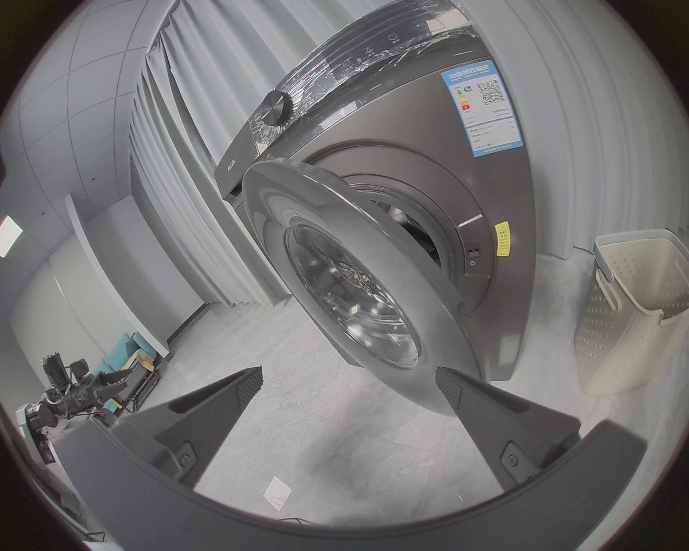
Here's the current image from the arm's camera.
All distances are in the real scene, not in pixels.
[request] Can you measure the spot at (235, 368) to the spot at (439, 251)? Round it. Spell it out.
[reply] One hundred forty-four centimetres.
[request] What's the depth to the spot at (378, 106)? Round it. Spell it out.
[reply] Eighteen centimetres.
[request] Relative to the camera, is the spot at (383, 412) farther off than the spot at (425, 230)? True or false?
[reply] True.
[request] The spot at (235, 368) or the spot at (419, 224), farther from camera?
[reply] The spot at (235, 368).
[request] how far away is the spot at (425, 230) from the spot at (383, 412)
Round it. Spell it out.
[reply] Fifty-eight centimetres.
